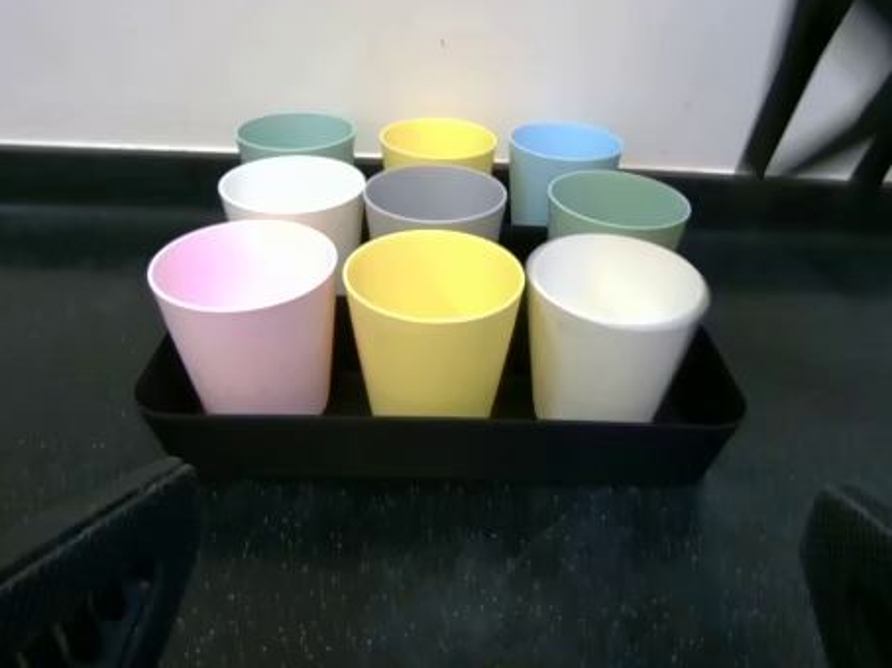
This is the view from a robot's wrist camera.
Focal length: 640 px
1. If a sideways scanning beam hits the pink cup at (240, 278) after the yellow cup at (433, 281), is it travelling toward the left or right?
Left.
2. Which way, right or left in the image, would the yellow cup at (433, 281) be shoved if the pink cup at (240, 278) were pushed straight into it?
Right.
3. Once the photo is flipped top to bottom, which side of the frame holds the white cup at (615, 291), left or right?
Right.
